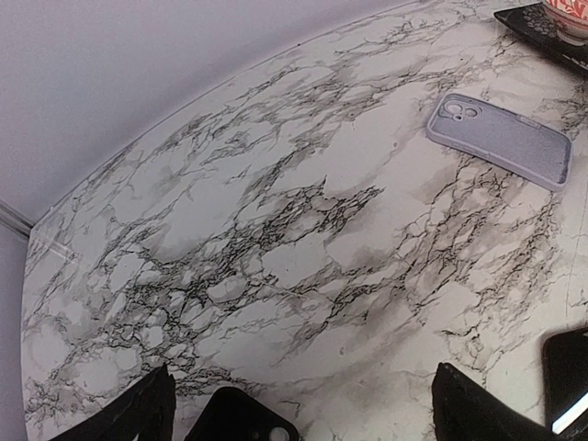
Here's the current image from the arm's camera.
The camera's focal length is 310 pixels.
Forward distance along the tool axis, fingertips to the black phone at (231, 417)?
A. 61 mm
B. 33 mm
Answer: A
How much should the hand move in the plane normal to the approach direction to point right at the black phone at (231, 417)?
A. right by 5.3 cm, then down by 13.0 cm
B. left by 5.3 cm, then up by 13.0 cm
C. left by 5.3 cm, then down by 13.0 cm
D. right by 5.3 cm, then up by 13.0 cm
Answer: C
